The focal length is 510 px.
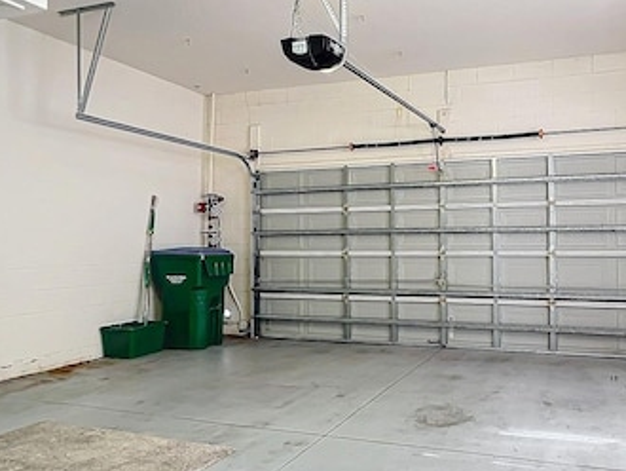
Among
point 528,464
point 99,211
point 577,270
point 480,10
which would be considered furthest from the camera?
point 99,211

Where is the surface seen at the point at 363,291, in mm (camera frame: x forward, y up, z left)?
(6231, -685, -678)

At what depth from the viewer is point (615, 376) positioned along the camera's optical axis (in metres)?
4.06

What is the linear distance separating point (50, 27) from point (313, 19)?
7.97ft

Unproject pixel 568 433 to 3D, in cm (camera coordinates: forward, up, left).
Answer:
(286, -122, -157)

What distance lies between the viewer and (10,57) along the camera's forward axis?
517cm

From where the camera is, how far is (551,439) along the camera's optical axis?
9.15 feet

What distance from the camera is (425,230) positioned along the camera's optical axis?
585cm

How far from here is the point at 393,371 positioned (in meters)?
4.75

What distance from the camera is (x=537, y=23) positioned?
4.36 metres

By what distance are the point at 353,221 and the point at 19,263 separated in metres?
3.30

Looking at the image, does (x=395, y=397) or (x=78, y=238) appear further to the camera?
(x=78, y=238)

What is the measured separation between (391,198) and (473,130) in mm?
1249

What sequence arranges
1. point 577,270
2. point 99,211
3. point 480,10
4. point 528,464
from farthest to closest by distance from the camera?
point 99,211
point 577,270
point 480,10
point 528,464

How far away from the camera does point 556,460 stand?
8.22 feet

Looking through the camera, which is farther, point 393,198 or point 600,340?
point 393,198

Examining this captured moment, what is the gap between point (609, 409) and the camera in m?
3.24

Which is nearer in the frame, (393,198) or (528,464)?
(528,464)

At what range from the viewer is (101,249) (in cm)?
596

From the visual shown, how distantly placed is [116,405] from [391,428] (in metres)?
2.10

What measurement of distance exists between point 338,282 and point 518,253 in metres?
2.25

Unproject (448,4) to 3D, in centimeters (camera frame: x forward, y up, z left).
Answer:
(414, 192, -116)

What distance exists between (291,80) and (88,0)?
247 cm
